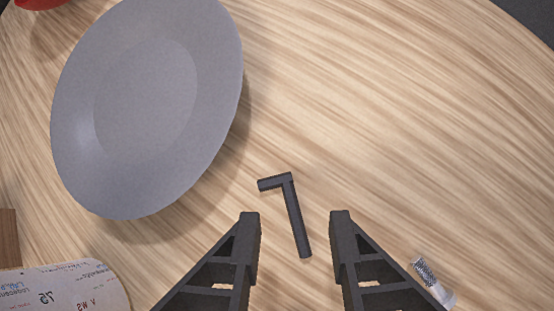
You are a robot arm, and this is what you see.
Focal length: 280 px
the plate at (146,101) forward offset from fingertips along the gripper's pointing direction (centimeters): 8.1
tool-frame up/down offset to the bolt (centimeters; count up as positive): -4.6
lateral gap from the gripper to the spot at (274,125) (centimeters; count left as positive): +1.1
